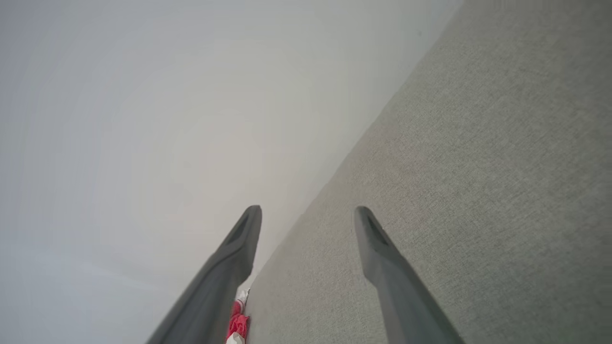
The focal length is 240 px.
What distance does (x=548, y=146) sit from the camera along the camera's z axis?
0.461ft

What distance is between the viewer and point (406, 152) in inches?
10.19

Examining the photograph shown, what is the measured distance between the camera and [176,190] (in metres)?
0.673

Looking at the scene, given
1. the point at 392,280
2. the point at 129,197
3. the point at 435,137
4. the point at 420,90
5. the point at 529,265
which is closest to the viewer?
the point at 392,280

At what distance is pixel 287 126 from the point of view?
59.6 centimetres

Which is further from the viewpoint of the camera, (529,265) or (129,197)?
(129,197)

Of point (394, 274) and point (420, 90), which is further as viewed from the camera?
point (420, 90)

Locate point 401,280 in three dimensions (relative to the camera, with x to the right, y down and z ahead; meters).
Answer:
(0.029, 0.032, 0.070)

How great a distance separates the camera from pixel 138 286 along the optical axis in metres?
0.892

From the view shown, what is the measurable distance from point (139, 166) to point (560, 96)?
76.6 centimetres

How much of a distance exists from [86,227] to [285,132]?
0.696 m

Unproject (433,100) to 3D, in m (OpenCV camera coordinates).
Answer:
(0.142, -0.079, 0.260)

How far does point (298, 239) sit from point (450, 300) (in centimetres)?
32.0

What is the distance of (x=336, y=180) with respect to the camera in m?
0.413

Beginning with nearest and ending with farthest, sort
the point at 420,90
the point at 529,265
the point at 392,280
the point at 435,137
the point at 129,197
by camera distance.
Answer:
the point at 392,280 < the point at 529,265 < the point at 435,137 < the point at 420,90 < the point at 129,197

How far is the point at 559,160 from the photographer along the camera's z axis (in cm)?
13.3

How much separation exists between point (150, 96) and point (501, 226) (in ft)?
2.095

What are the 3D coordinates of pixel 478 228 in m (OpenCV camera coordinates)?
(0.117, 0.038, 0.159)

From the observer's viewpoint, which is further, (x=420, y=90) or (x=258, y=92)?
(x=258, y=92)

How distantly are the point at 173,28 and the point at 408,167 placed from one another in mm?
504

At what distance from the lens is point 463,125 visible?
0.205 m

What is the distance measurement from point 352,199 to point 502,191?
180 mm

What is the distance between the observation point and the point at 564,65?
14.8cm
